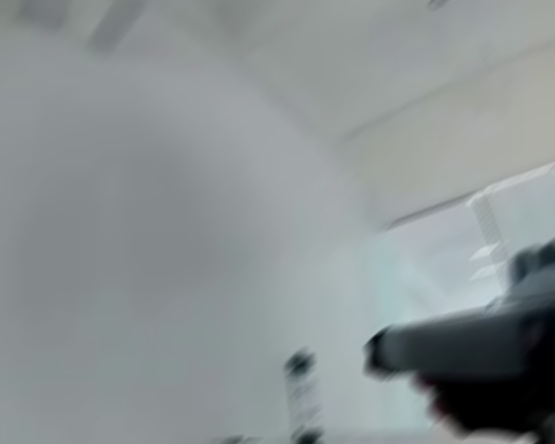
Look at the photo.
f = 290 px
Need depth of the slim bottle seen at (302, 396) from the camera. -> roughly 0.70 m
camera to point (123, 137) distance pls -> roughly 0.71 m
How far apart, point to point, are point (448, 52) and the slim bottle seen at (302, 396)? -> roughly 3.09 m
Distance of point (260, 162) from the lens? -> roughly 1.28 m
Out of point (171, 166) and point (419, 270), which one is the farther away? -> point (419, 270)
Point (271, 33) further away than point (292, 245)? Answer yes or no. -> yes
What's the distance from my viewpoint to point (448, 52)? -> roughly 2.43 m
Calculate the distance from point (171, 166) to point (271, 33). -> roughly 1.85 m
